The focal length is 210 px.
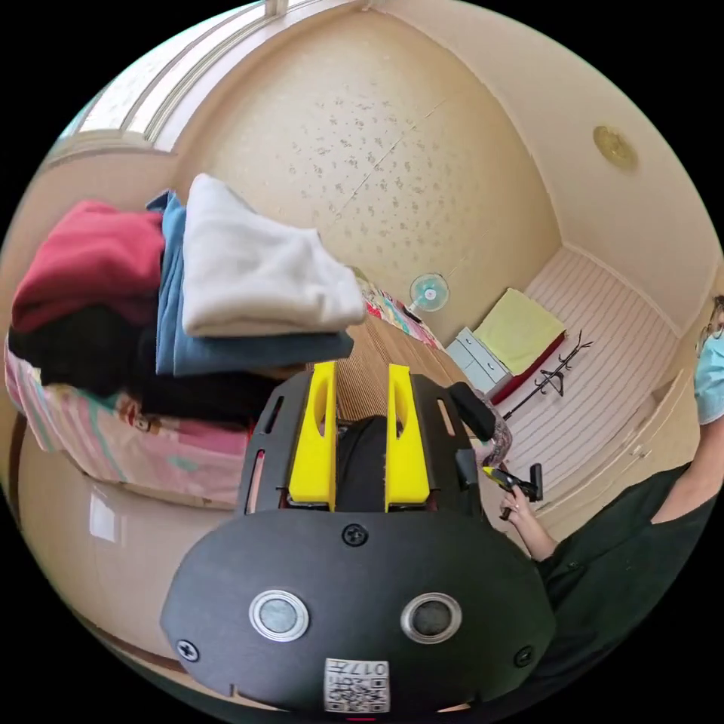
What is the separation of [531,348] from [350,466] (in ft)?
11.695

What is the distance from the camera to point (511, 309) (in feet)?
10.089

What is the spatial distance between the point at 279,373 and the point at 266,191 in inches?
86.07

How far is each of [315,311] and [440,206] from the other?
2.692 meters

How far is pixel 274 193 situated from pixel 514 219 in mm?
3256

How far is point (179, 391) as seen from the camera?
0.284 meters

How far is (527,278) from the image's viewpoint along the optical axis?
10.156ft

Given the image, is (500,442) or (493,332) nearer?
(500,442)

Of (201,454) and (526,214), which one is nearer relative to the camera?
(201,454)

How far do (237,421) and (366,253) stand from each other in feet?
7.690

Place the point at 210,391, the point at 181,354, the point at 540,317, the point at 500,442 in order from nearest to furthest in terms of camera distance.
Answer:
the point at 181,354 < the point at 210,391 < the point at 500,442 < the point at 540,317

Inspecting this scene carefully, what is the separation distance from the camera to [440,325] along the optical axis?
334.5 centimetres

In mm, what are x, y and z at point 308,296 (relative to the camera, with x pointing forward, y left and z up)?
(280, 81, 102)

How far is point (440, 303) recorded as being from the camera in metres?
2.410

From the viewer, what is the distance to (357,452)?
0.458 metres

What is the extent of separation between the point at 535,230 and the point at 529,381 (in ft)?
8.554

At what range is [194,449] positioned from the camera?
0.358 metres

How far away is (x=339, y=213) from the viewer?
72.33 inches

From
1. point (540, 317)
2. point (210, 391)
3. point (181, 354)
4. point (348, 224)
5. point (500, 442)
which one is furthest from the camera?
point (540, 317)

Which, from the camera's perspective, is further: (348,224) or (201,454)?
(348,224)

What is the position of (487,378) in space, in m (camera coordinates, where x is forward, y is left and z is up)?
(3.062, -1.924, -0.146)

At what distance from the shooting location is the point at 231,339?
0.844ft

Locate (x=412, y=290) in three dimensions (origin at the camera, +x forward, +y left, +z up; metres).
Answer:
(2.432, -0.550, 0.954)
